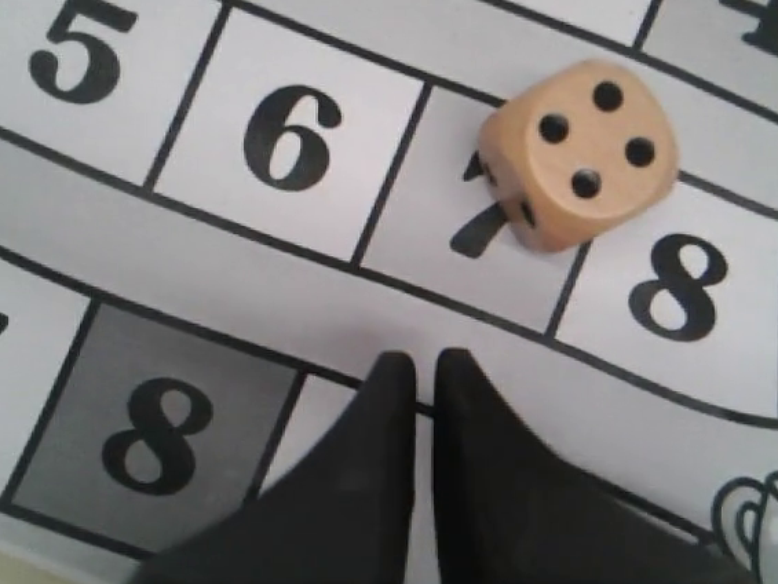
How wide is the die at column 577, row 153, for grasping purposes? Round it. Tell me briefly.
=> Around 4 cm, I'd say.
Depth of the die at column 577, row 153 from the viewer? Round it. Tell me briefly.
=> Somewhere near 12 cm.
